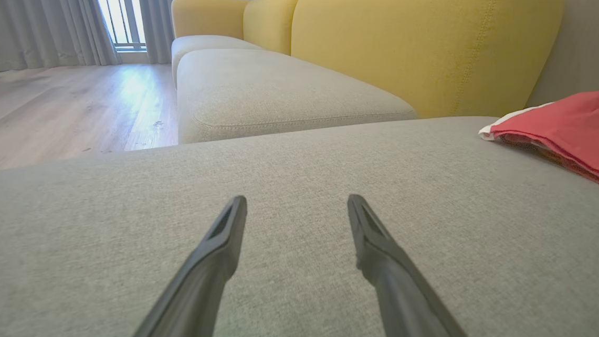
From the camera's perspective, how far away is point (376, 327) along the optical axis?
0.11m

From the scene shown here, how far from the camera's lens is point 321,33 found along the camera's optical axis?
1155 mm

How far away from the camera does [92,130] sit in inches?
49.39

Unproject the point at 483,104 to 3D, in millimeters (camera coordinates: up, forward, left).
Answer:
(158, 638, -455)

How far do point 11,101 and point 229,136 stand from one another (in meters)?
2.17

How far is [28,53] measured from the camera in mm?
2533

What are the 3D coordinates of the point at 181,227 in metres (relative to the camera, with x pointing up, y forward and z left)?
(-0.036, 0.156, 0.073)

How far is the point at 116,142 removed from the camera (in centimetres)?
115.0

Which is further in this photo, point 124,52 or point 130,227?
point 124,52

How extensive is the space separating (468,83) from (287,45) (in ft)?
3.83

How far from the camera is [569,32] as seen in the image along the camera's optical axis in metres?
0.62

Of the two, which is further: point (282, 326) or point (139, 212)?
point (139, 212)

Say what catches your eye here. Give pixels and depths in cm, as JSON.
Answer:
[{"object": "yellow backrest", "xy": [422, 44], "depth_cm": 67.8}]

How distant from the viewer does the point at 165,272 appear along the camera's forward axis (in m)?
0.13

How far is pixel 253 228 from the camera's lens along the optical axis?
0.16 m

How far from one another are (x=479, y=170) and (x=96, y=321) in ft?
1.01

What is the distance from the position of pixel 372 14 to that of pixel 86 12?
323.0cm
